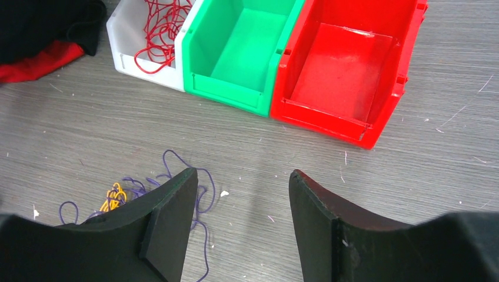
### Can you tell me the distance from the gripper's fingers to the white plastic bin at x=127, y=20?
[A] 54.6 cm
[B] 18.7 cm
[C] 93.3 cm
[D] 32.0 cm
[D] 32.0 cm

